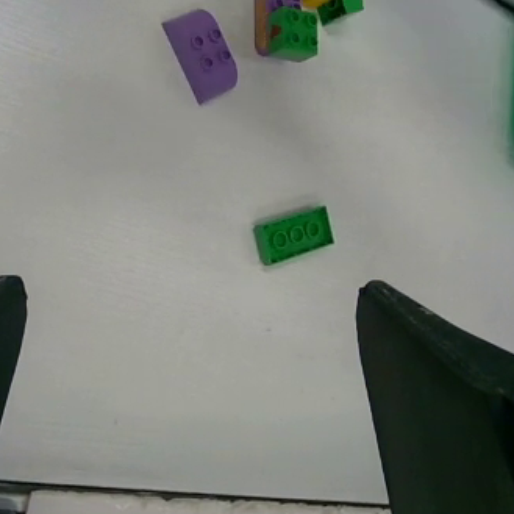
What's the physical length of the purple brick seen at <196, 39>? No need to be exact. At its longest, the purple brick seen at <196, 39> measures roughly 6 cm.
Teleop here, how wide is the purple brick seen at <196, 39> so I can set the jaws? No need to be exact. The true width of the purple brick seen at <196, 39> is 4 cm.
Estimate the green brick seen at <303, 232>'s real width, not how big it looks in the image. No need to be exact. The green brick seen at <303, 232> has a width of 3 cm.
If I'm looking through this camera, how far away is the purple brick seen at <196, 39>? No need to be exact. From the lens, the purple brick seen at <196, 39> is about 42 cm away.
